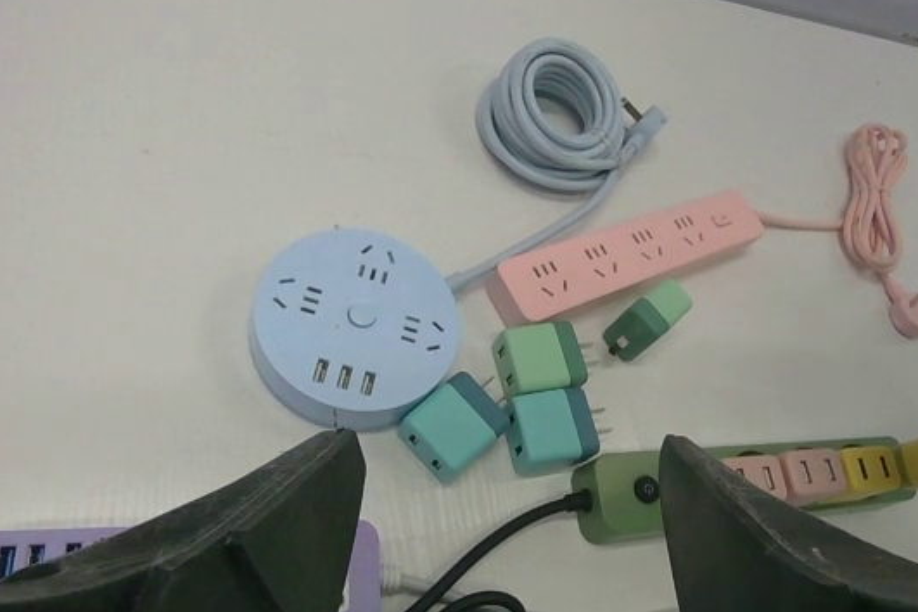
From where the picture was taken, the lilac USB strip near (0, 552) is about twenty-six centimetres away.
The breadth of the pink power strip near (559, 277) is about four centimetres.
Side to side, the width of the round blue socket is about eleven centimetres.
